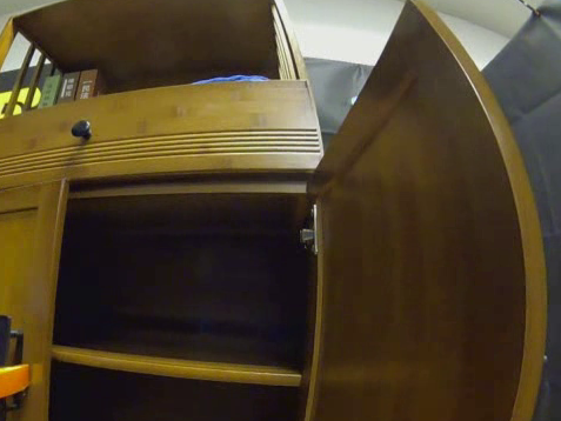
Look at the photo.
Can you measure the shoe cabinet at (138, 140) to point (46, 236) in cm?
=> 17.4 centimeters
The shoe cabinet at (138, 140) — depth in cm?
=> 43.3 centimeters
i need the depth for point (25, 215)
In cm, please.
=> 38.3 centimeters
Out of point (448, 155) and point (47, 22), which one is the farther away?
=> point (47, 22)
